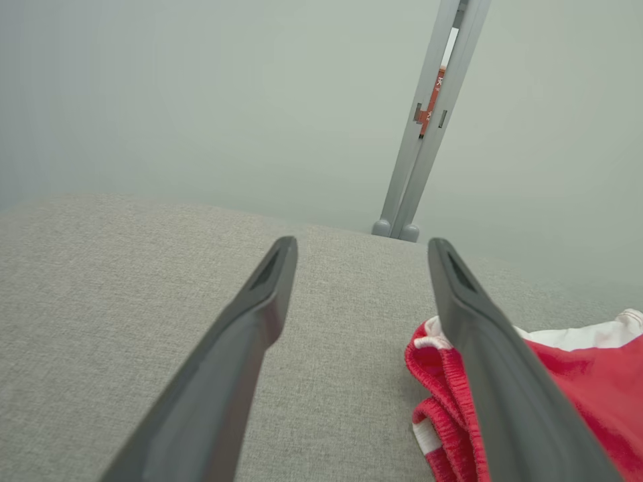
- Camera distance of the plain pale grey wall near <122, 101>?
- 64.6 cm
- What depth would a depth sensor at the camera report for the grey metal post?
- 61.7 cm
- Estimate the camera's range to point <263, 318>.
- 8.0 cm
